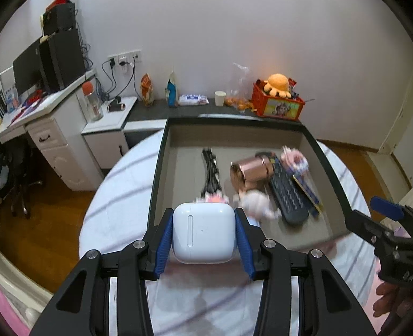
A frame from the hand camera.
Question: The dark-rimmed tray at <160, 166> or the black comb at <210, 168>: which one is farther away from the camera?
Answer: the black comb

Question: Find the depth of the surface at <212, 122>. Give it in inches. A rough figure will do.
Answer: 11 inches

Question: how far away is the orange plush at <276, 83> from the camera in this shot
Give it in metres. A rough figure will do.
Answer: 0.86 metres

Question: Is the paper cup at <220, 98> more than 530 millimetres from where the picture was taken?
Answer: yes

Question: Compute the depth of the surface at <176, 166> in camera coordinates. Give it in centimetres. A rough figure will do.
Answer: 27 centimetres

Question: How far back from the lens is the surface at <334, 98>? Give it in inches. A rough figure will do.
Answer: 43 inches

